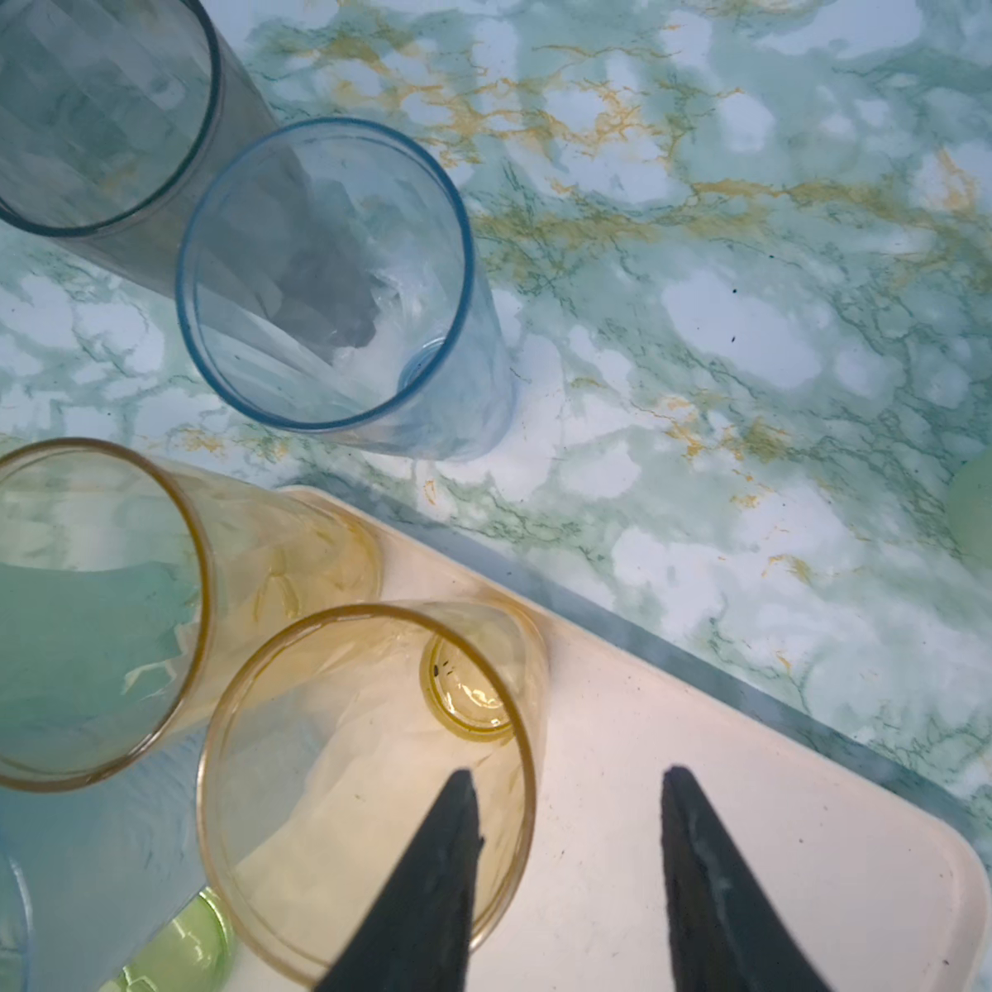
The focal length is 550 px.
Locate the tray and estimate the distance from the camera (inches). Don't guess: give "null" if it isn't shown. -> (722, 827), 3.2 inches
